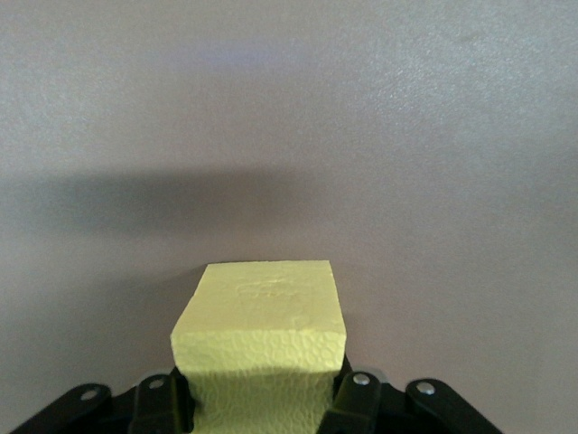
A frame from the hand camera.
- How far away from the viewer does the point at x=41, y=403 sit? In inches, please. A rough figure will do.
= 8
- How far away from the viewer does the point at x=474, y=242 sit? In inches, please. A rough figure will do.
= 7
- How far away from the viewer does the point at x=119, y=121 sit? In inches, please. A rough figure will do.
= 6
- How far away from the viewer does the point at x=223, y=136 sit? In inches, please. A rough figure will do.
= 6
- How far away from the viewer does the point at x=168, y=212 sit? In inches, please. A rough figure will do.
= 7
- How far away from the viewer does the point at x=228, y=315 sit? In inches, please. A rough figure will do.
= 5
